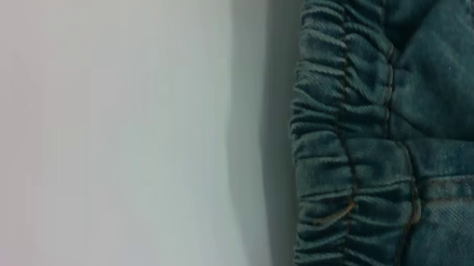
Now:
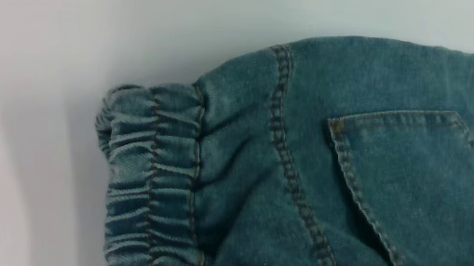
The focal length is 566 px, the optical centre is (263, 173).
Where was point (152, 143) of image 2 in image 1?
out of view
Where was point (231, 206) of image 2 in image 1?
[418, 8]
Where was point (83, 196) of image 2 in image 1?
out of view
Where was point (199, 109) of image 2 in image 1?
out of view
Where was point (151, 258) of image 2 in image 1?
[346, 33]
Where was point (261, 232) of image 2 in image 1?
[443, 42]
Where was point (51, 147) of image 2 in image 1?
out of view
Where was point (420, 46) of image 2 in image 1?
out of view
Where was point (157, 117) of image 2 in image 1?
out of view
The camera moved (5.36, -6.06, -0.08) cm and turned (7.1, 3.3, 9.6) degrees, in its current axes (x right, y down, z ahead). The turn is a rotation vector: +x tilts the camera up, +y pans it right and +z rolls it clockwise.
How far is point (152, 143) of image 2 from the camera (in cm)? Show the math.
Match in image 1: out of view, so can't triangulate
Depth ≈ 22.5 cm
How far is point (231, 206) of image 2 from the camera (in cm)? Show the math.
Match in image 1: (418, 8)
Lens distortion: small
With the camera's turn undone = (418, 8) rotated by (-7.1, -3.3, -9.6) degrees = (357, 63)
Shift in y = 63 - 206 = -143 px
Pixels from centre = 63 - 173 = -110 px
Depth = (focal length · move down - pixels from centre · move ahead) / shift = (566 · (-6.06) - (-110) · (-0.08)) / (-143) = (-3429.96 - 8.8) / (-143) = -3438.76 / (-143) = 24.0 cm
